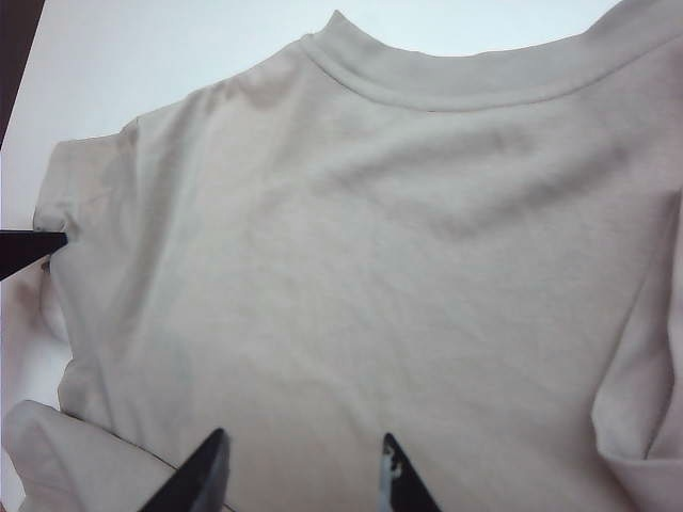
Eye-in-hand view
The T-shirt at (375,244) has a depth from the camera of 23.9 cm.
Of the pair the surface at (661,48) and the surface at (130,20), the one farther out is the surface at (130,20).
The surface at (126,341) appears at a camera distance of 37.4 cm.
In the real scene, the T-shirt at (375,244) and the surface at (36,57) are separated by 65.3 cm, point to point.
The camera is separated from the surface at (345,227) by 25.3 cm.
